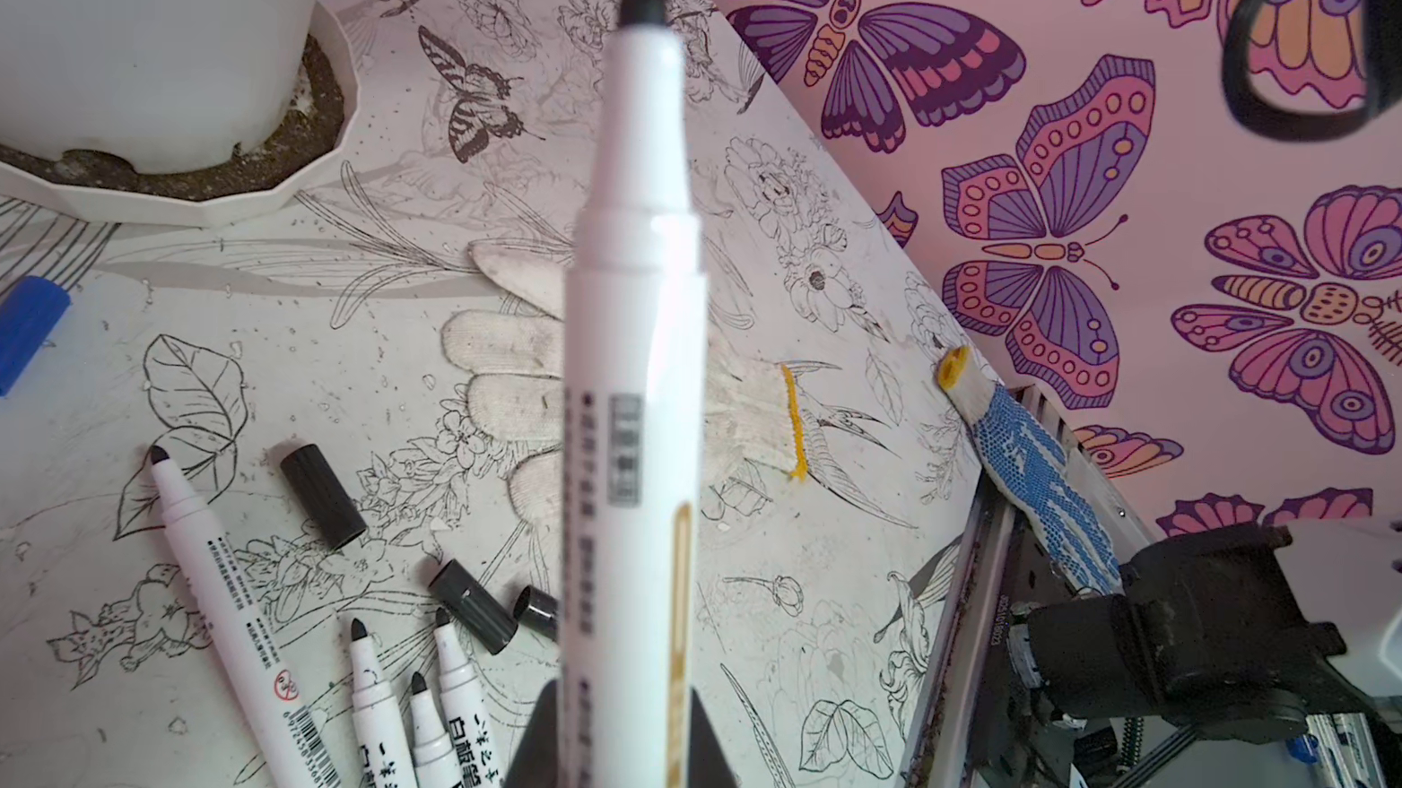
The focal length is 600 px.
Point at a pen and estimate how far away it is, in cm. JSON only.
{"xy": [631, 372], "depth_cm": 4.9}
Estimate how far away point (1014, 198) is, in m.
0.562
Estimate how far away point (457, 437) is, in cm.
25.4
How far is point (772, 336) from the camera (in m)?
0.408
